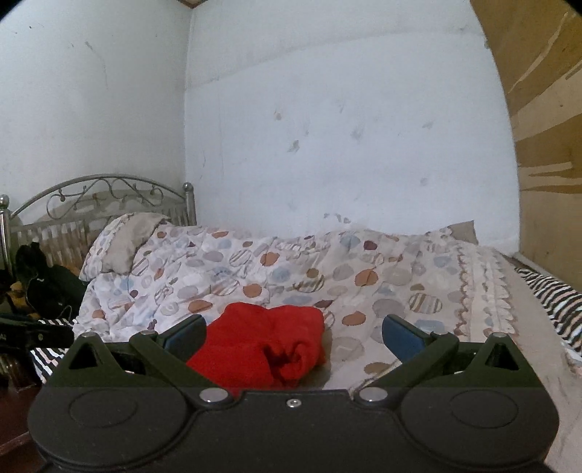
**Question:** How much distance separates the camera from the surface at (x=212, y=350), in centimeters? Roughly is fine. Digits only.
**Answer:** 31

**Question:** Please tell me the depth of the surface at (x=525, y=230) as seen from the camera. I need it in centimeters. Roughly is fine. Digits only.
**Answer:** 109

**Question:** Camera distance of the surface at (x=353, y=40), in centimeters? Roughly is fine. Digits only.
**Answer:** 136

